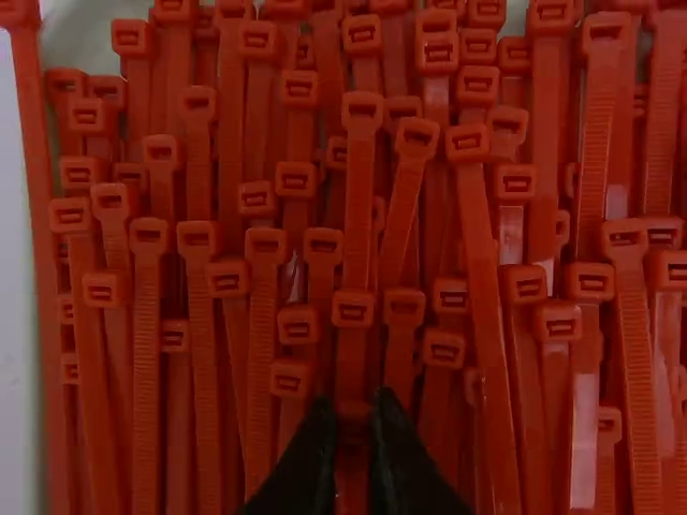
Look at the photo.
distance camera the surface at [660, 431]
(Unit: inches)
~4 in
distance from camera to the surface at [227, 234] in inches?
~4 in
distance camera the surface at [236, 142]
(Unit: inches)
~4 in
